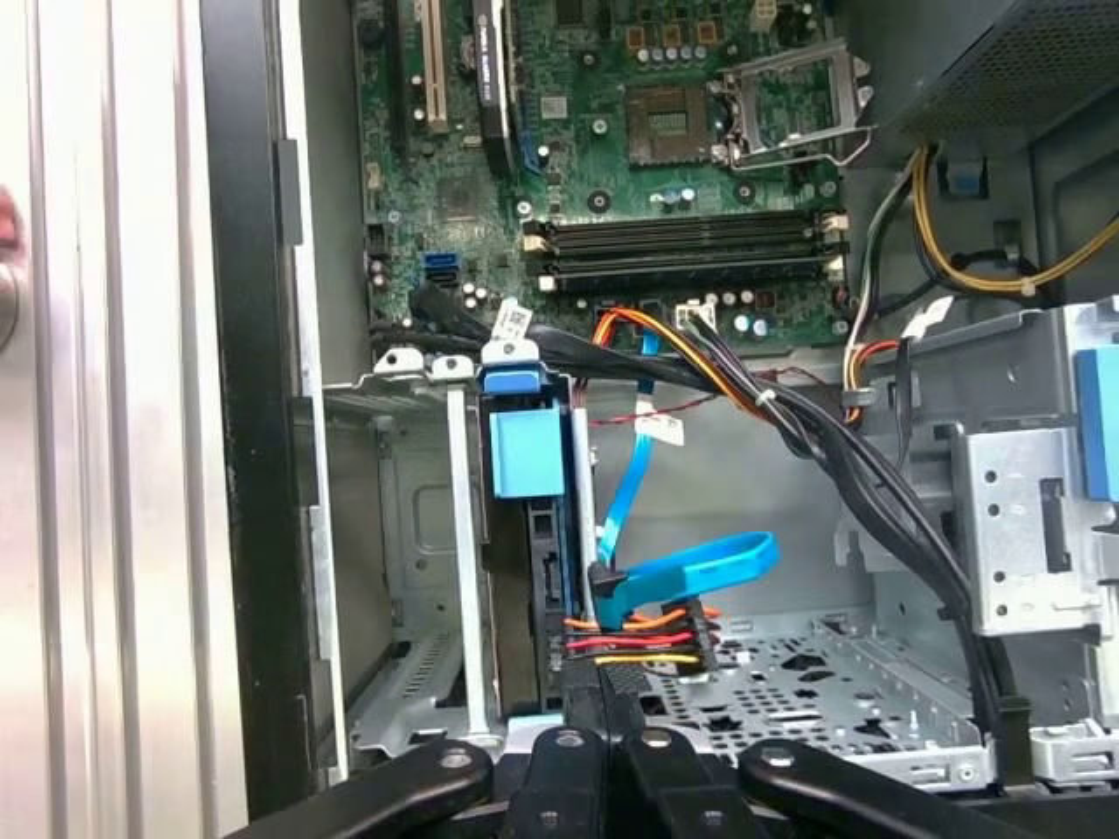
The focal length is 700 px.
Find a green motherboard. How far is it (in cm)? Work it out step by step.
Location: (616, 121)
Endpoints: (364, 176), (838, 176)
Span in pixels = 838 - 364 = 474 px
Actual span ≈ 24.5 cm
Depth = focal length * actual span / span in pixels = 700 * 24.5 / 474 = 36.2 cm
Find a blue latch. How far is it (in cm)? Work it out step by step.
Location: (731, 560)
Endpoints: (594, 598), (775, 563)
Span in pixels = sqrt((775 - 594)^2 + (598 - 563)^2) = 184 px
Actual span ≈ 6.0 cm
Depth = focal length * actual span / span in pixels = 700 * 6.0 / 184 = 22.8 cm
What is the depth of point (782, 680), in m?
0.300
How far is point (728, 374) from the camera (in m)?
0.302
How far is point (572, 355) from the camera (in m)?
0.293
